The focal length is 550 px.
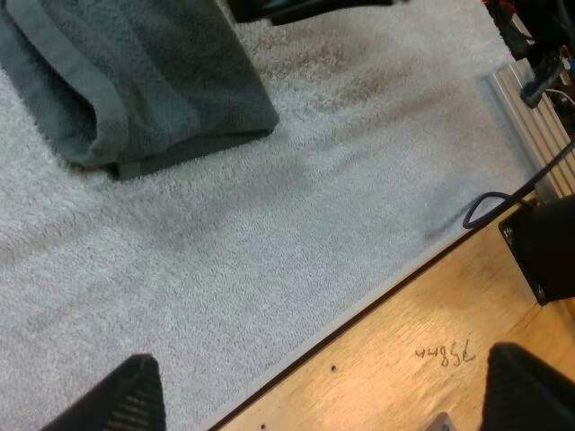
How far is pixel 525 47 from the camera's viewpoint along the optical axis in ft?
2.113

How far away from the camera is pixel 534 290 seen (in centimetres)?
55.2

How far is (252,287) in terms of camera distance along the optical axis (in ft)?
1.245

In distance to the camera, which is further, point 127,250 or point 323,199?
point 323,199

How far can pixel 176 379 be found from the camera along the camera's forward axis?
13.17 inches

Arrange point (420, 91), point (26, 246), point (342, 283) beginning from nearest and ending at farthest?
point (26, 246) → point (342, 283) → point (420, 91)

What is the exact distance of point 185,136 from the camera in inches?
13.56

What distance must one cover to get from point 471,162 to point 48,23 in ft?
1.288

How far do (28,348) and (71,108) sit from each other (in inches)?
5.69

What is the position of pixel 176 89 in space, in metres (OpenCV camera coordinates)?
(-0.080, -0.089, 0.357)

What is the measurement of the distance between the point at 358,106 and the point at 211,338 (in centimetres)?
24.4

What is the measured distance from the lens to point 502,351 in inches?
3.54

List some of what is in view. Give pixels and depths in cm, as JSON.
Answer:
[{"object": "white mat", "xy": [296, 225], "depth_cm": 41.4}]

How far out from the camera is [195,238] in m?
0.367

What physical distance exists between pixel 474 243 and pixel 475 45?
233 mm

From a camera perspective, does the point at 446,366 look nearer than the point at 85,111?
No

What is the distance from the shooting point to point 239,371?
1.174 feet

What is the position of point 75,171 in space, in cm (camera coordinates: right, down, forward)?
(-13.7, -3.3, 33.7)
